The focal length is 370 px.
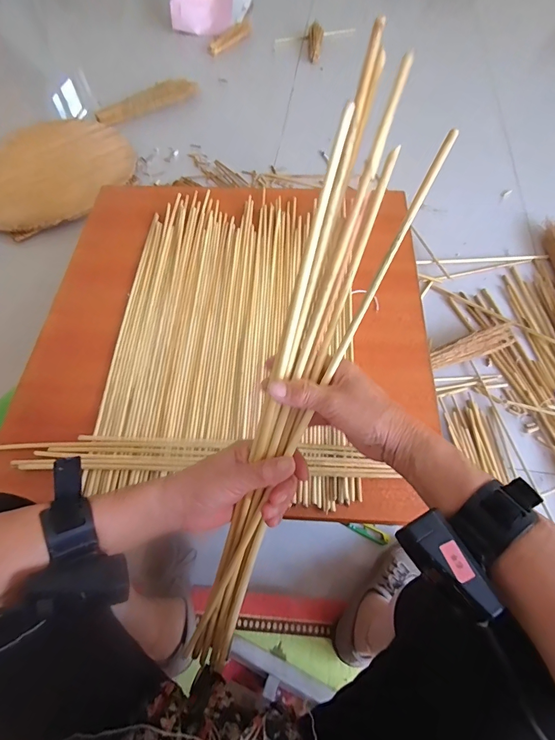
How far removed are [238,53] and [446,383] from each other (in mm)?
1736

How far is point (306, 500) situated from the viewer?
0.529m

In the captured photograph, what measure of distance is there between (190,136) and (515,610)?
1637 mm

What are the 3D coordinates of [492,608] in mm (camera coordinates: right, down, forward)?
(137, 152, 237)

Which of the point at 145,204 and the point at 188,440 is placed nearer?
the point at 188,440

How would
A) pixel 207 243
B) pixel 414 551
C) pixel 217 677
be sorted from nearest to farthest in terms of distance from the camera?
pixel 414 551 < pixel 217 677 < pixel 207 243

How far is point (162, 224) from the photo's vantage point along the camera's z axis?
2.628 feet

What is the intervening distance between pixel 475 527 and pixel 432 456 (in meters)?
0.056

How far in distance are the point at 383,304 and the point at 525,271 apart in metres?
0.623

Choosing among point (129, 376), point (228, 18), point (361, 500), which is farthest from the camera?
point (228, 18)

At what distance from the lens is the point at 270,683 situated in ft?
1.973

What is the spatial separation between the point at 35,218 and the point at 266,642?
4.225 ft

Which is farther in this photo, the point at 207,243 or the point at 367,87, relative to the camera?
the point at 207,243

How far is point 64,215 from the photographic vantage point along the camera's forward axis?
115.4cm

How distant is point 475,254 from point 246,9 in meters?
1.830

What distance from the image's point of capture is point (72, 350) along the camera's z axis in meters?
0.651

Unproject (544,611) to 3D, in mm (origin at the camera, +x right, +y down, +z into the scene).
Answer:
(168, 152, 234)

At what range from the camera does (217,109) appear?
1.482 metres

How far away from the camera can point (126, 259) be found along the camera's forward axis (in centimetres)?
75.9

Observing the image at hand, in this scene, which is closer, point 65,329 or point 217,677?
point 217,677

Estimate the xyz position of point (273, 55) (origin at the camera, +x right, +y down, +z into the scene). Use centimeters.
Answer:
(-1.7, -139.4, 164.6)

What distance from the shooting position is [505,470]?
0.786 meters

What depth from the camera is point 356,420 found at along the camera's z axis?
1.023ft
